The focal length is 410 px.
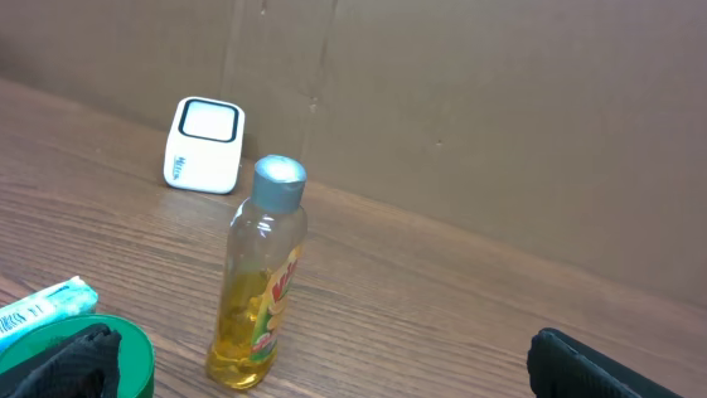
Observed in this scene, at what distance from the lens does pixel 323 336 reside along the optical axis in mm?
353

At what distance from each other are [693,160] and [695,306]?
0.224m

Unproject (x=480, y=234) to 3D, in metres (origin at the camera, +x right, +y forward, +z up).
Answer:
(0.194, 0.637, -0.055)

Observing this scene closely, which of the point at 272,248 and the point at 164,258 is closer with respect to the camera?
the point at 272,248

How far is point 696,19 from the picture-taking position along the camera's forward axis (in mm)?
494

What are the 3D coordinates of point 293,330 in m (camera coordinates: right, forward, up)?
(-0.052, 0.349, -0.113)

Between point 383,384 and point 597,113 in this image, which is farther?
point 597,113

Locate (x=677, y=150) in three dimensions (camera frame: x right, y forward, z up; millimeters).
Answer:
(421, 548, 63)

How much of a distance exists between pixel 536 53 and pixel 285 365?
0.481 meters

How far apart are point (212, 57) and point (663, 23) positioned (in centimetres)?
59.4

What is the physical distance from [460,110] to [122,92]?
542mm

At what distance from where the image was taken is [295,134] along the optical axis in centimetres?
63.2

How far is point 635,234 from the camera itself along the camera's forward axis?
0.599 metres

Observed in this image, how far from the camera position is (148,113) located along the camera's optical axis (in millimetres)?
664

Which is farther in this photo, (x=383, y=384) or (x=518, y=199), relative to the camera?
(x=518, y=199)

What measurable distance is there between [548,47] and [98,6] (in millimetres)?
660

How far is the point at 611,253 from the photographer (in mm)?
615

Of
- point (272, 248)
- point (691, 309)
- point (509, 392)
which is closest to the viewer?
point (272, 248)

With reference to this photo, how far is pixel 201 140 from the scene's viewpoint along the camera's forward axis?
1.639ft

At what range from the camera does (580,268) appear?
2.041 ft

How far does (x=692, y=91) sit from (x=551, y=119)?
16.0 cm

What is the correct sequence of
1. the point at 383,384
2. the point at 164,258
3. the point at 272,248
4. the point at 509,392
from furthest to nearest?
1. the point at 164,258
2. the point at 509,392
3. the point at 383,384
4. the point at 272,248

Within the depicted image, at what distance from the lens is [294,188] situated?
0.234m
